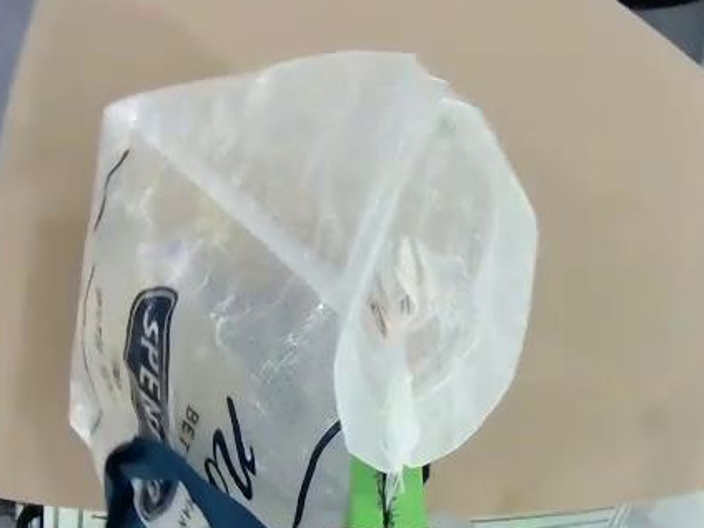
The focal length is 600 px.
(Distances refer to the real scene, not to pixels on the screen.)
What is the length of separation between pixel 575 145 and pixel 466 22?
0.176 m

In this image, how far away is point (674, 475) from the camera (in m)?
0.813

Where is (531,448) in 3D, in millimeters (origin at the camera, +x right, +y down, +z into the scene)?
(206, 212, 647)

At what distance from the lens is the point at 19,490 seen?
428 millimetres

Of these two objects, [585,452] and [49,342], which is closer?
[49,342]

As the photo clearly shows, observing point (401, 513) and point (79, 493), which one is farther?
point (79, 493)

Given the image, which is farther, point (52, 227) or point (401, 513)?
point (52, 227)

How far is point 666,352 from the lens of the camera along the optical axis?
2.359ft

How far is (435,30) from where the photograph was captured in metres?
0.503

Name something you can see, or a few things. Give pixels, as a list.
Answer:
- navy handle [158, 507]

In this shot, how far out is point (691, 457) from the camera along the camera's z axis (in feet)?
2.692

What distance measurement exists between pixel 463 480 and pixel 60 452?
40.7cm

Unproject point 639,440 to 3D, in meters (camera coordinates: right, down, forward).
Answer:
(0.399, 0.241, 0.740)

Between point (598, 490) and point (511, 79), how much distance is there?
0.552 m

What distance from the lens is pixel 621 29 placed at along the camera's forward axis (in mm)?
577

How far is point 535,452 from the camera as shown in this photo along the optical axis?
2.132ft

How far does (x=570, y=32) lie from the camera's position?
0.556 meters

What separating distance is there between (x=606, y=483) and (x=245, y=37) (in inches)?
27.69
